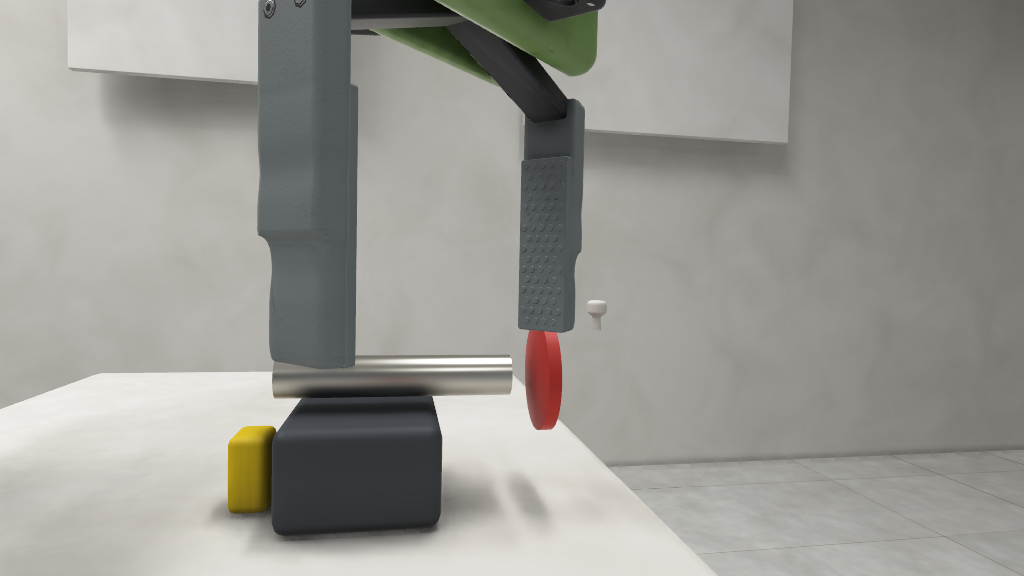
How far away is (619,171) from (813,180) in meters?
1.057

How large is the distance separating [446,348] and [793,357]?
1.803m

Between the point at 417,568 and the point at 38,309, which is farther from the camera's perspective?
the point at 38,309

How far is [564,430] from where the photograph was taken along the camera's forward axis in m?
0.836

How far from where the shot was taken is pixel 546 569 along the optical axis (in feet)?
1.477

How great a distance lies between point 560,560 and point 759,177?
9.645 ft

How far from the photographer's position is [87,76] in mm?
2450

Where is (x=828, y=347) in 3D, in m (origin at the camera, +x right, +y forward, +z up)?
(1.667, 3.138, -0.313)

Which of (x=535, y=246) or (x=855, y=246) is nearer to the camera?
(x=535, y=246)

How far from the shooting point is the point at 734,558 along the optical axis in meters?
2.031

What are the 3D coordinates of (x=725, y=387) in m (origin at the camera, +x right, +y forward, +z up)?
(1.089, 3.038, -0.507)

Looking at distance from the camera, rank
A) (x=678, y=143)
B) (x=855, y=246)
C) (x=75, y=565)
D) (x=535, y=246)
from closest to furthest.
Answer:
(x=535, y=246), (x=75, y=565), (x=678, y=143), (x=855, y=246)

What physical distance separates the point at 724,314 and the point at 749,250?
0.351 metres

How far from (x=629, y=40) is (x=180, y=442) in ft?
8.351

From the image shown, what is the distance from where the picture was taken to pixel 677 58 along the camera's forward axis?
9.021ft

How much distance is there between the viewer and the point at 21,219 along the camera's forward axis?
2.426 m

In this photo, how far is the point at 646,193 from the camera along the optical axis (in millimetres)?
2917

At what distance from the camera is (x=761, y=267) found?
3048 millimetres

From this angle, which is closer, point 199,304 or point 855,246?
point 199,304

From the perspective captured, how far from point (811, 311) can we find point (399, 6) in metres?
3.360

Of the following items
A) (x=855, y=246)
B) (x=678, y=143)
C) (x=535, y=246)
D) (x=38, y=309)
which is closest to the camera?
(x=535, y=246)

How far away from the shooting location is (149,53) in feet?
7.691

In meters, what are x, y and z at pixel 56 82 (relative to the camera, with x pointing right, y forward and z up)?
(-1.858, 2.430, 0.838)
